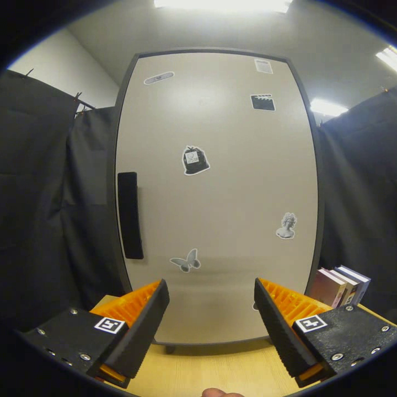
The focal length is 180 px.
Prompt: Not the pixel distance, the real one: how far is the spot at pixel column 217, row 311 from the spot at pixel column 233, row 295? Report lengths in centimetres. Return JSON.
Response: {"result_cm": 5.9}

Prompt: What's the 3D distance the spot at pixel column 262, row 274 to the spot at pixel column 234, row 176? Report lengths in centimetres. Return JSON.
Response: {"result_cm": 19.8}

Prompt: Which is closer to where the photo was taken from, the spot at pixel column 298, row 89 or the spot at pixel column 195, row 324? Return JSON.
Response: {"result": "spot at pixel column 298, row 89"}

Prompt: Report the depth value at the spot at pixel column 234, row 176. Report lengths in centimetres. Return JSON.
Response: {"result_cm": 26.4}

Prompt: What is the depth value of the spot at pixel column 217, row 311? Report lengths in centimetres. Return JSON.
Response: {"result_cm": 27.8}

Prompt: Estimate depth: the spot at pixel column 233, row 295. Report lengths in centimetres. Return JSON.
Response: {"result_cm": 27.4}

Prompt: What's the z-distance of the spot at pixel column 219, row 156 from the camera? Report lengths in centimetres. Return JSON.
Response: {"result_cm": 26.4}

